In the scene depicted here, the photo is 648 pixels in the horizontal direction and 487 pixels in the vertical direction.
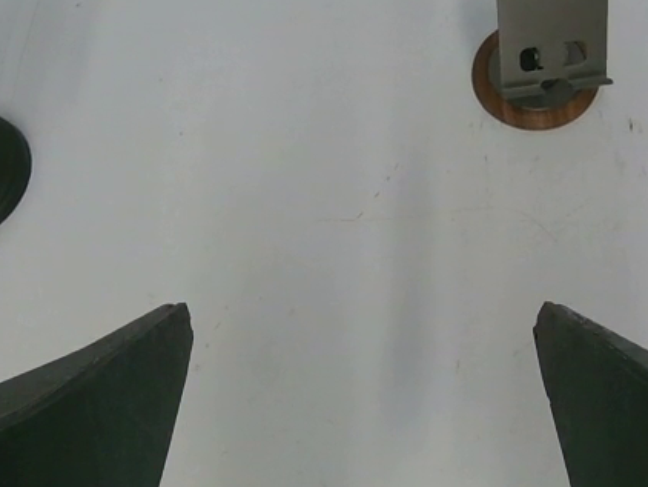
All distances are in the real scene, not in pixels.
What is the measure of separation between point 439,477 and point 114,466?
0.304 m

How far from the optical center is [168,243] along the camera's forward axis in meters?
0.458

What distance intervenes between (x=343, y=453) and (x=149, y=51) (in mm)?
361

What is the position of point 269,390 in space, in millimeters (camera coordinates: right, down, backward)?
(-36, 100, -409)

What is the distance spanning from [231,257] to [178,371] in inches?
11.94

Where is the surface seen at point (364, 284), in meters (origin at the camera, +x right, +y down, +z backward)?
(0.029, 0.029, -0.418)

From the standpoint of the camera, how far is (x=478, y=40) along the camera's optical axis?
459 mm

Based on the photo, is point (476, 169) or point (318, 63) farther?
point (318, 63)

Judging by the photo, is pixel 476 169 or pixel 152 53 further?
pixel 152 53

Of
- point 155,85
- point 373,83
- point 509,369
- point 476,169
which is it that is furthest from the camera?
point 155,85

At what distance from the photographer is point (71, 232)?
0.477m

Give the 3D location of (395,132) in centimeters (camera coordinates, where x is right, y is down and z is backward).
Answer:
(5.4, -8.3, -44.9)

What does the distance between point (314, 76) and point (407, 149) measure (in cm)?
10.0

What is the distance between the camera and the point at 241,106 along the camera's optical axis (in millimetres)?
482

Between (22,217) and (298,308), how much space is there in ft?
0.787

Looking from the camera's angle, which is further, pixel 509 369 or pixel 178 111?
pixel 178 111

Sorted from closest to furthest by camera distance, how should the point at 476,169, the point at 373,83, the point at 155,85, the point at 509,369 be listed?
the point at 509,369, the point at 476,169, the point at 373,83, the point at 155,85

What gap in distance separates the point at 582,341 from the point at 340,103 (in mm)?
374

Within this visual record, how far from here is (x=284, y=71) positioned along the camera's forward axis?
0.484 metres

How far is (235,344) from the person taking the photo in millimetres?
423

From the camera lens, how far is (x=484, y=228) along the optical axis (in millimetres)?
413

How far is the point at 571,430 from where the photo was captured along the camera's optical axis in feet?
0.399

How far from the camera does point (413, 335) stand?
1.315ft
